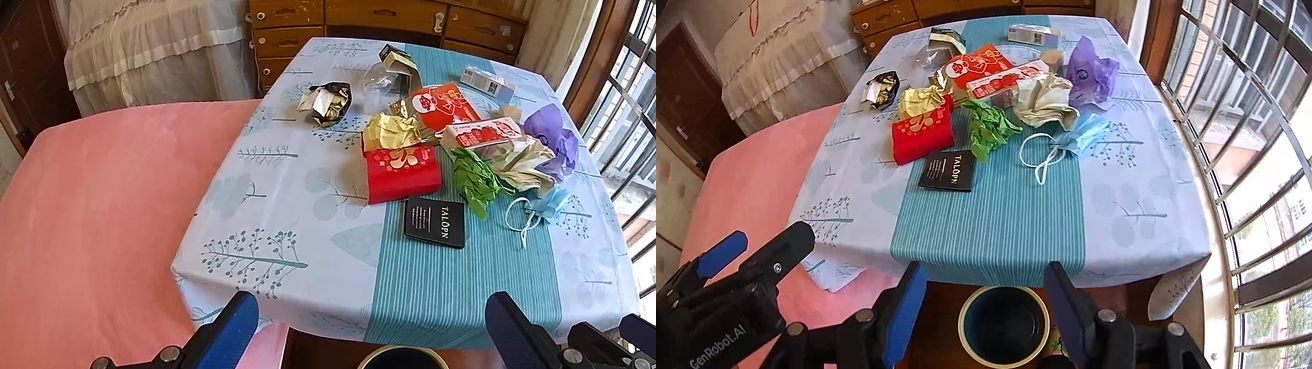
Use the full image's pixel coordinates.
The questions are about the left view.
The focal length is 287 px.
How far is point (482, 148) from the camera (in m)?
0.371
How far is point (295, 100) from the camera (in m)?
0.466
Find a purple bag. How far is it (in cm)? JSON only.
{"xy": [555, 133], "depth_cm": 39.7}
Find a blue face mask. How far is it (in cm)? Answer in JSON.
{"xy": [546, 204], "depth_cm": 34.2}
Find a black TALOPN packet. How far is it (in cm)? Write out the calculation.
Pixel: (435, 222)
Opposite edges: (404, 218), (465, 226)
Size in the image = sqrt((465 - 404)**2 + (226 - 218)**2) = 62 px
Real size ~ 7.4 cm
Distance from the camera = focal length * real size / size in the image = 287 * 7.4 / 62 = 34.3 cm
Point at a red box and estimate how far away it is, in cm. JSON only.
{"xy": [401, 174], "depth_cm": 33.9}
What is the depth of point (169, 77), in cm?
104.9
